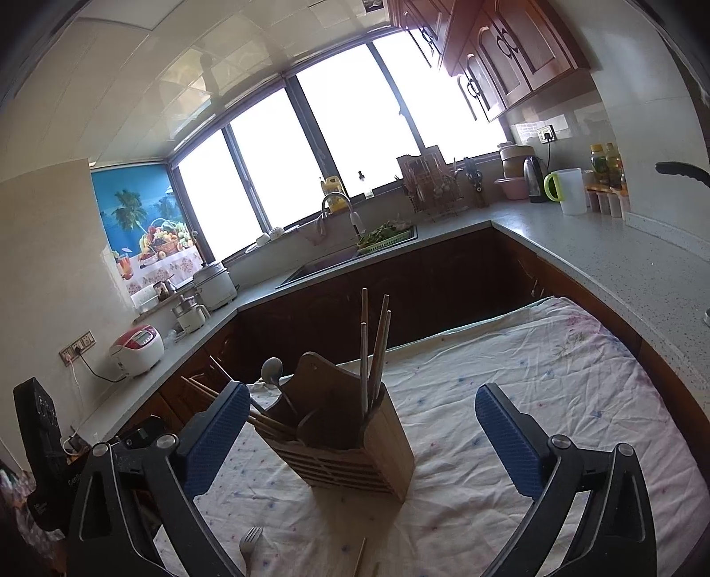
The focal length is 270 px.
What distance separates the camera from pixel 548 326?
40.5 centimetres

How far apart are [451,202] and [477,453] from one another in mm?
1426

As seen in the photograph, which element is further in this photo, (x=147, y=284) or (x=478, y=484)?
(x=147, y=284)

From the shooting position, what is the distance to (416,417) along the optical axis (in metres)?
0.379

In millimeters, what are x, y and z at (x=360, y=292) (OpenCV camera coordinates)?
(-1, -60, 1328)

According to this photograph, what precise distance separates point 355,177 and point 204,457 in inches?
77.05

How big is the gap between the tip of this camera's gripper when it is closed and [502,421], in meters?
0.069

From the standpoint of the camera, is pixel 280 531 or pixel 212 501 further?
pixel 212 501

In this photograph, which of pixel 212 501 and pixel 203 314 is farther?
pixel 203 314

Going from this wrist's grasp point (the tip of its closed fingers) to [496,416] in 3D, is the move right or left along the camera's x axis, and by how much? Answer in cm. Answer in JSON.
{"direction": "right", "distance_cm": 4.9}

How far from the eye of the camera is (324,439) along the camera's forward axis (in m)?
0.256

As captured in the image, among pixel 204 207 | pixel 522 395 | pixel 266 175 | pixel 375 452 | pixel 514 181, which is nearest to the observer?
pixel 375 452

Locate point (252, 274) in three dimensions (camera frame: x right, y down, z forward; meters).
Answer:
(-0.863, -0.239, 2.050)

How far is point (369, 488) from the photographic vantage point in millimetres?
259

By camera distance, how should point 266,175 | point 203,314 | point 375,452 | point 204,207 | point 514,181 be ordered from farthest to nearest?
point 204,207
point 266,175
point 203,314
point 514,181
point 375,452

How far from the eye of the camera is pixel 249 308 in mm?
1484

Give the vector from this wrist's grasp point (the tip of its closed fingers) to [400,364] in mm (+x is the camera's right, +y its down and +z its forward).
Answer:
(75, 78, 382)

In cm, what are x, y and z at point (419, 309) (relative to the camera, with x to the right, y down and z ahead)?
(28.6, 2.4, 131.7)

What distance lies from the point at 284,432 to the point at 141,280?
1941mm

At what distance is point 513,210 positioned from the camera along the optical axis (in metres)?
1.072

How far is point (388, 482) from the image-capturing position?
0.238 metres

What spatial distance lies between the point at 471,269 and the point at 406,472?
1073 millimetres

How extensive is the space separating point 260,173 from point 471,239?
1.692 metres

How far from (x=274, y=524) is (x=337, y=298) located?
3.753ft

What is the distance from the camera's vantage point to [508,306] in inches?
46.61

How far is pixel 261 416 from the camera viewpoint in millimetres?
276

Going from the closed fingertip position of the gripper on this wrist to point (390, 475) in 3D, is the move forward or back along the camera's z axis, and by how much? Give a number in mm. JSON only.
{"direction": "forward", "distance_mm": 113}
